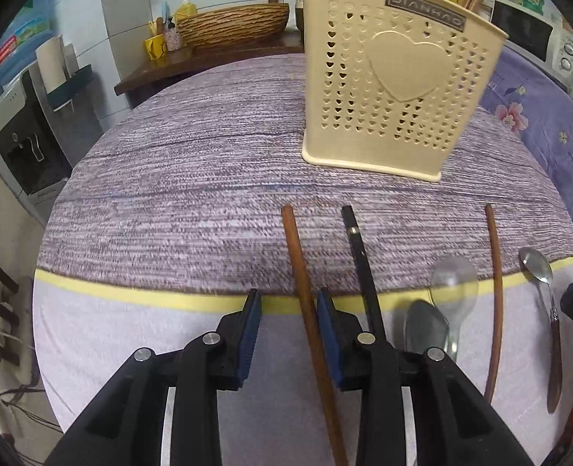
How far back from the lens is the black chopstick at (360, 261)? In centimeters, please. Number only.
13.6
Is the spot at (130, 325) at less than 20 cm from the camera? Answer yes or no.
yes
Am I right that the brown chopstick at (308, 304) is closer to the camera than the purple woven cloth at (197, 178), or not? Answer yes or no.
yes
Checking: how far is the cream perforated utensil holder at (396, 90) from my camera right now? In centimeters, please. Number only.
12.2
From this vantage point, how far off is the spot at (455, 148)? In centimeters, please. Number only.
21.1
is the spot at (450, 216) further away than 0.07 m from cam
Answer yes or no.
yes
